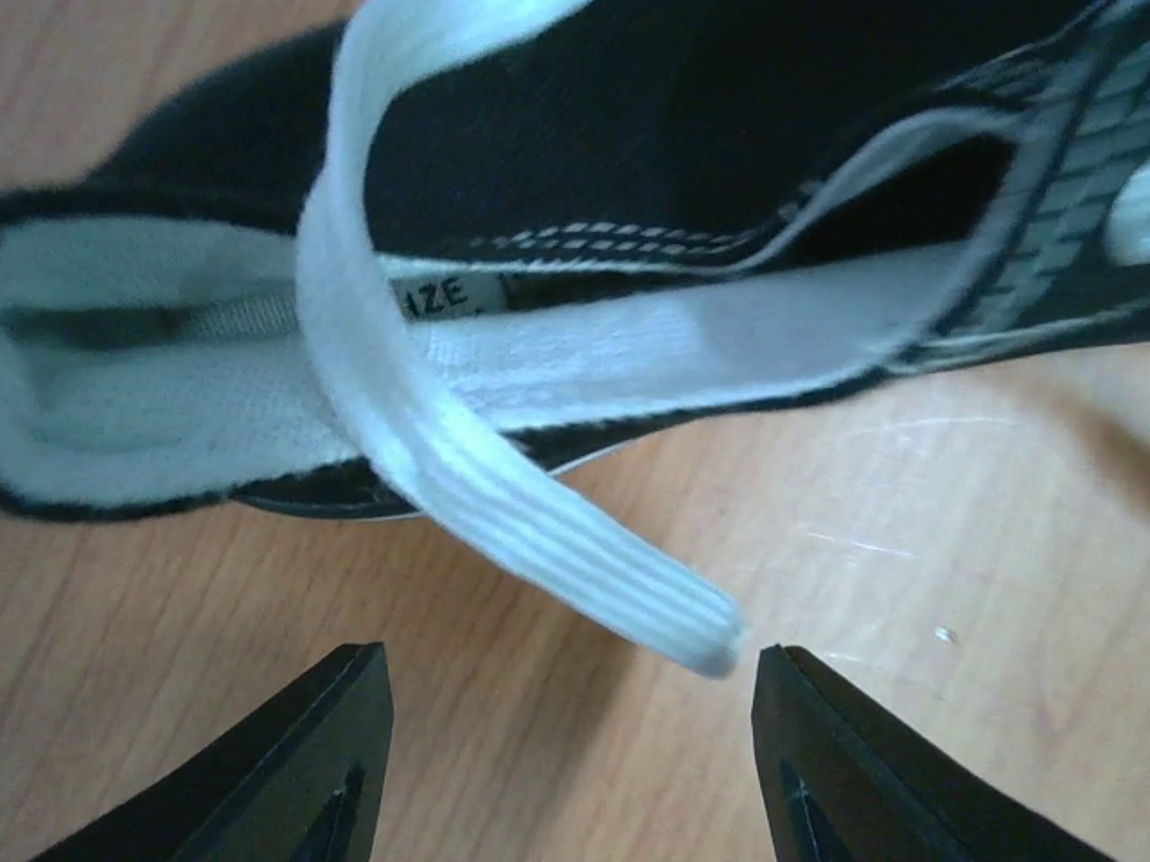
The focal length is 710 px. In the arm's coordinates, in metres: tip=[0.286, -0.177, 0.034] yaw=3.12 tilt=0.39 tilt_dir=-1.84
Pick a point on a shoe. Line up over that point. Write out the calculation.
Shoe: at (636, 216)
Spot straight below the gripper: (559, 628)
Gap right in the picture ≈ 0.006 m
Gap up in the picture ≈ 0.059 m
Picture right, in the arm's axes = (cos(yaw), sin(yaw)) = (cos(3.12), sin(3.12)) = (-1.000, 0.022)
Picture up, in the arm's axes = (-sin(yaw), cos(yaw)) = (-0.022, -1.000)
Move = gap right × picture right + gap up × picture up = 0.006 × (-1.000, 0.022) + 0.059 × (-0.022, -1.000) = (-0.007, -0.059) m
Goal = tip + move = (0.286, -0.177) + (-0.007, -0.059) = (0.279, -0.236) m
Length of the move = √((-0.007)² + (-0.059)²) = 0.059 m
Lined up before the move (within 0.02 m)? 0.059 ≥ 0.02, so no
